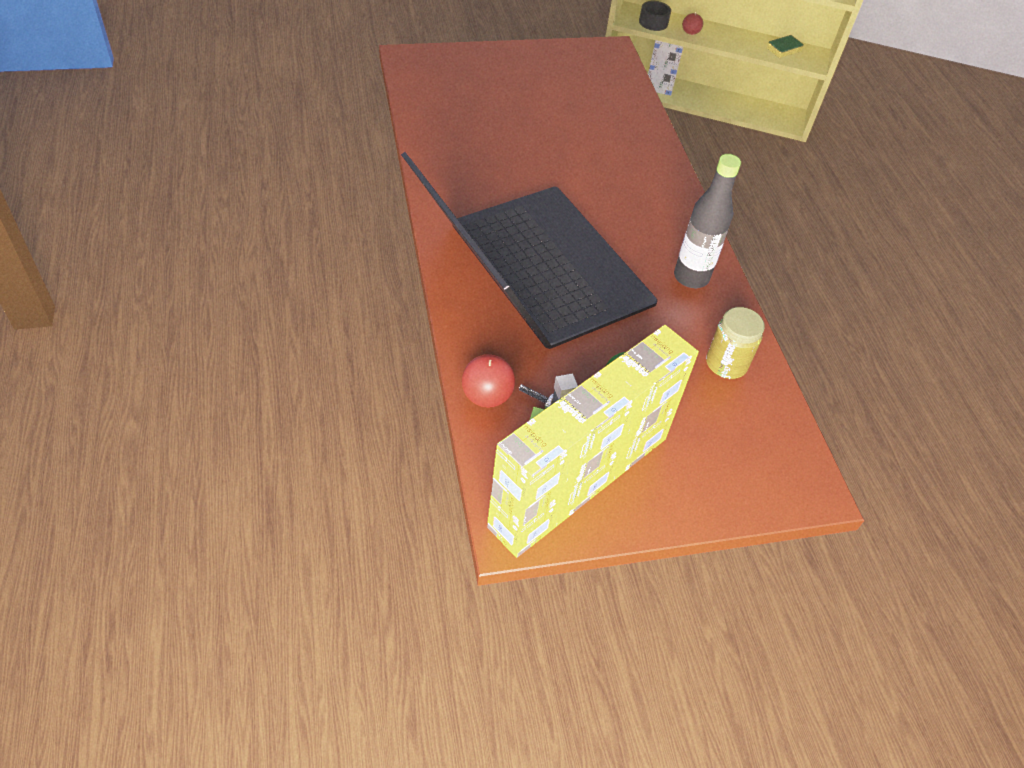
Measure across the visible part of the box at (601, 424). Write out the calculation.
True span ≈ 32.5 cm
Endpoints: (489, 515), (695, 350)
Span in the image = √((695 - 489)² + (515 - 350)²) = 264 px
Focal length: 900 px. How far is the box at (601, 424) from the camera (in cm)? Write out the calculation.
Distance from the camera = focal length · true span / span in the image = 900 · 32.5 / 264 = 110.8 cm
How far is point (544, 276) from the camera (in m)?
1.429
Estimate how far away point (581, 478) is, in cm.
111.5
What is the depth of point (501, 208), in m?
1.521
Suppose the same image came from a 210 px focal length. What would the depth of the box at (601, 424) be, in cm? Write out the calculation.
Distance from the camera = focal length · true span / span in the image = 210 · 32.5 / 264 = 25.9 cm
